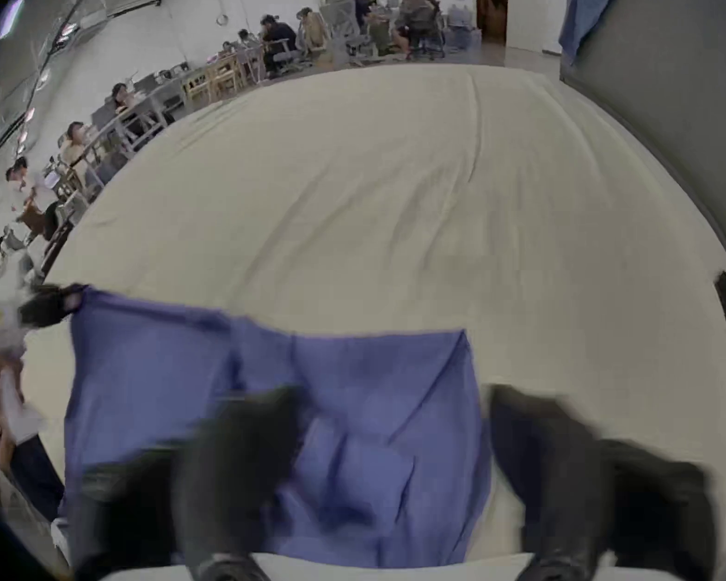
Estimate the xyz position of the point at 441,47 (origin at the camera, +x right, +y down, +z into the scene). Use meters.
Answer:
(1.111, -3.746, 2.757)

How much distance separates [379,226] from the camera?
0.928ft

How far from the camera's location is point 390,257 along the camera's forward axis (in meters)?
0.257

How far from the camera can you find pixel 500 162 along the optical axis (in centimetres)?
31.5

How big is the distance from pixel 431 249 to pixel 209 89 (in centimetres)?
577.7

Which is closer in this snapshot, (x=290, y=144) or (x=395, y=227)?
(x=395, y=227)

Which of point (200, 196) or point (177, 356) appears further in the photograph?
point (200, 196)

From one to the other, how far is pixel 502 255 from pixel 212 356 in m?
0.304

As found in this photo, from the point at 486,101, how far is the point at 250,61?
5.407 metres

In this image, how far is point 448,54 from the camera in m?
2.961

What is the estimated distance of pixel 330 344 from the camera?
20.7 cm

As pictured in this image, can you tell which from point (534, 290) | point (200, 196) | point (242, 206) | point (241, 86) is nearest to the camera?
point (534, 290)

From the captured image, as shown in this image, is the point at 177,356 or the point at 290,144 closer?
the point at 177,356

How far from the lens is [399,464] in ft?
0.452

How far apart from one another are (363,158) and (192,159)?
20.09 inches

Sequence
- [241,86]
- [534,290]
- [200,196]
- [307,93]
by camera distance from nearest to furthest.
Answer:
1. [534,290]
2. [200,196]
3. [307,93]
4. [241,86]

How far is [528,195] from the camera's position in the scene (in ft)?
0.886

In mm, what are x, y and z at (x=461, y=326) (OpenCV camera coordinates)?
(80, 31, 206)

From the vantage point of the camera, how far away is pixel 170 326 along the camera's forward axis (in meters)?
0.264

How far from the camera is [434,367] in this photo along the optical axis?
183 mm

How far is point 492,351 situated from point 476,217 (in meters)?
0.153

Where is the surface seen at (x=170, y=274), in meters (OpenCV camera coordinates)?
(-0.278, -0.017, 0.315)

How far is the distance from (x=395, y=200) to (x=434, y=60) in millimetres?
4065
